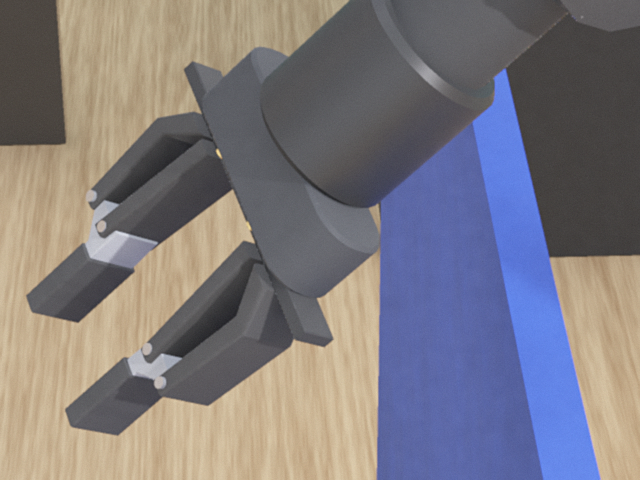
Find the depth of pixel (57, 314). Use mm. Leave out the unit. 899
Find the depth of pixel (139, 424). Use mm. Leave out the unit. 2496
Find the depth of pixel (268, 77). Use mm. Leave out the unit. 815
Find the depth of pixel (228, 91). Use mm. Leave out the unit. 837
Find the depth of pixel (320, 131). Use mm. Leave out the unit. 790
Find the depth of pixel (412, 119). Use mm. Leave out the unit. 781
